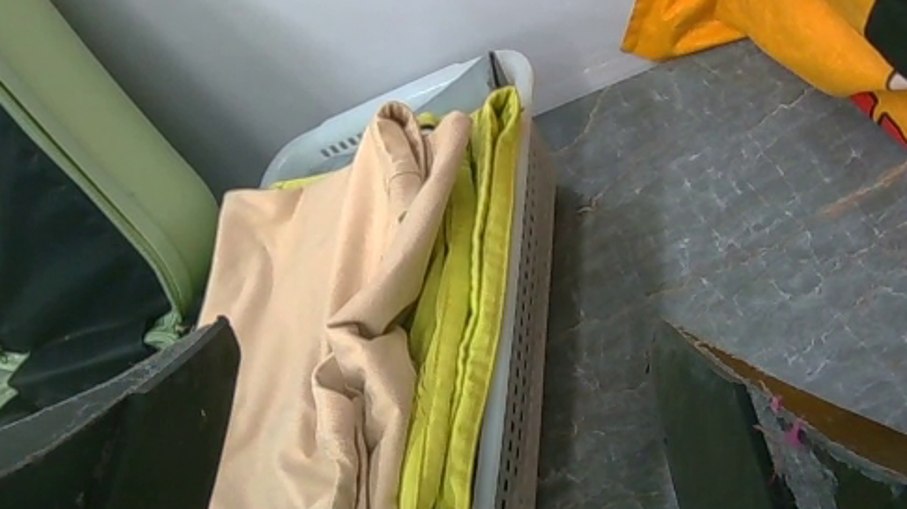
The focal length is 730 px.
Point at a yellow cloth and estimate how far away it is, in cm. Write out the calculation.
Location: (461, 304)
Edges: (410, 324), (496, 342)
Size in pixels = sqrt((496 - 410)**2 + (342 - 324)**2) = 88 px
Real size ~ 4.7 cm
Distance = focal length * real size / size in pixels = 730 * 4.7 / 88 = 39.0 cm
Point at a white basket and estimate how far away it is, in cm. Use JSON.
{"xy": [336, 137], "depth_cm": 59.6}
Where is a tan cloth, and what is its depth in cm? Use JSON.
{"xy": [320, 261], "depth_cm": 47.8}
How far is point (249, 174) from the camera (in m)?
0.753
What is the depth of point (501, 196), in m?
0.407
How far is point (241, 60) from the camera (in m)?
0.624
